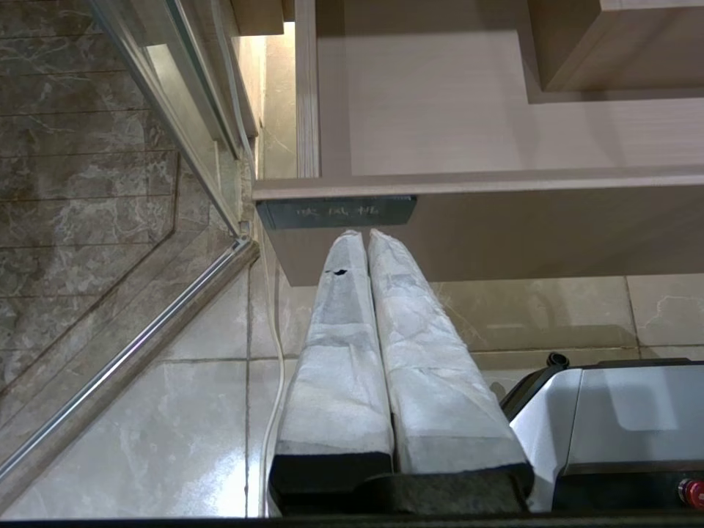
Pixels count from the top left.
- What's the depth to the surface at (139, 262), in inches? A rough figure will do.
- 25 in.
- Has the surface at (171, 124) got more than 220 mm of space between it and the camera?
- yes
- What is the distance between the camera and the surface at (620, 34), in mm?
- Roughly 402 mm.
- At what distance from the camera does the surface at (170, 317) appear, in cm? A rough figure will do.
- Looks like 61 cm.
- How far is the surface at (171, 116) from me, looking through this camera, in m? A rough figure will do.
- It's about 0.37 m away.
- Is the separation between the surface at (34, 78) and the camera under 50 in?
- yes
